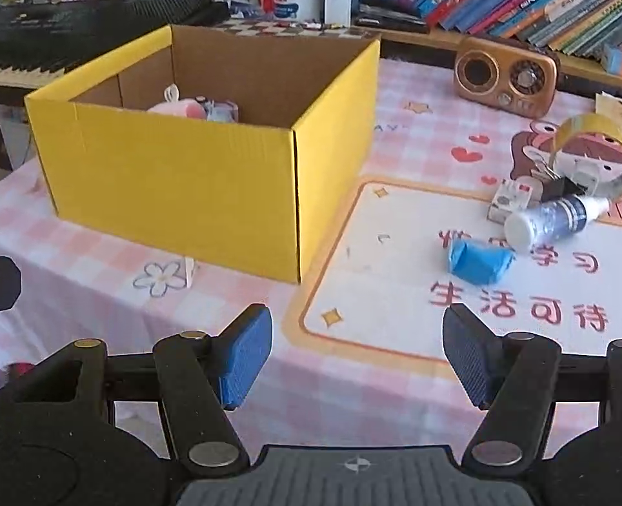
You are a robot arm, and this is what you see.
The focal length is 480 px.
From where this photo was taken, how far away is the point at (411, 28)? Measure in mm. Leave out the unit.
718
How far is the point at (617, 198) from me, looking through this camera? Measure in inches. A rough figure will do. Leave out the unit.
15
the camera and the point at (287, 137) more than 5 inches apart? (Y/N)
Y
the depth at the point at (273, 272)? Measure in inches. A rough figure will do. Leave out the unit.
13
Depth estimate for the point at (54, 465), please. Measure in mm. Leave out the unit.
53
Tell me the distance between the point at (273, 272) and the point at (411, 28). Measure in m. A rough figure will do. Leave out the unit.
0.57
